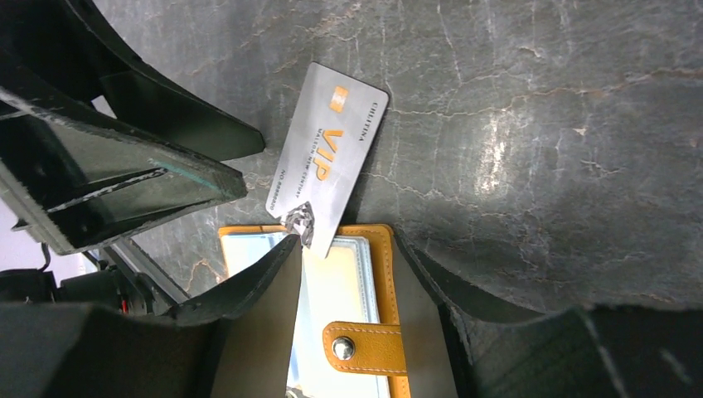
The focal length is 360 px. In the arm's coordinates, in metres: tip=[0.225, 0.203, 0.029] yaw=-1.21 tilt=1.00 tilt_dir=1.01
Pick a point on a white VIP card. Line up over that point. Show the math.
White VIP card: at (340, 108)
Spot straight below the gripper: (372, 234)
Offset right in the image ≈ -0.021 m
Offset up in the image ≈ 0.057 m
Image right, in the arm's axes = (cos(yaw), sin(yaw)) = (cos(-1.21), sin(-1.21)) = (0.353, -0.936)
Image up, in the arm's axes = (-sin(yaw), cos(yaw)) = (0.936, 0.353)
Move = offset right * image right + offset up * image up = -0.021 * (0.353, -0.936) + 0.057 * (0.936, 0.353) = (0.046, 0.040) m
Goal = tip + move = (0.225, 0.203) + (0.046, 0.040) = (0.271, 0.243) m
Distance to move = sqrt(0.046^2 + 0.040^2) = 0.061 m
Lined up already (within 0.02 m)? 0.061 >= 0.02, so no
